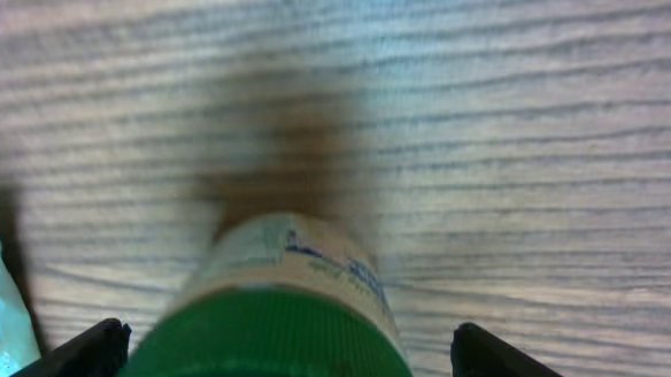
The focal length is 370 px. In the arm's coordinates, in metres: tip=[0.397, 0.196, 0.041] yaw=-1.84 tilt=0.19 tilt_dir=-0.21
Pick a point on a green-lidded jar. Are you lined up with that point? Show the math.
Green-lidded jar: pixel (271, 340)
Where the gripper would land: (301, 268)
Gap right in the picture: about -0.005 m
Gap up in the picture: about 0.021 m, ignoring height (the point only appears below the landing spot because of the viewpoint)
Picture right, in the arm's axes = (cos(yaw), sin(yaw)) = (cos(-1.84), sin(-1.84)) = (-0.266, -0.964)
Picture up, in the arm's axes = (-sin(yaw), cos(yaw)) = (0.964, -0.266)
Move = gap right * picture right + gap up * picture up = -0.005 * (-0.266, -0.964) + 0.021 * (0.964, -0.266) = (0.022, -0.001) m
Goal = tip + move = (0.397, 0.196) + (0.022, -0.001) = (0.419, 0.195) m
Length of the move = sqrt(0.022^2 + (-0.001)^2) = 0.022 m
Lined up (within 0.02 m)? 0.022 >= 0.02, so no
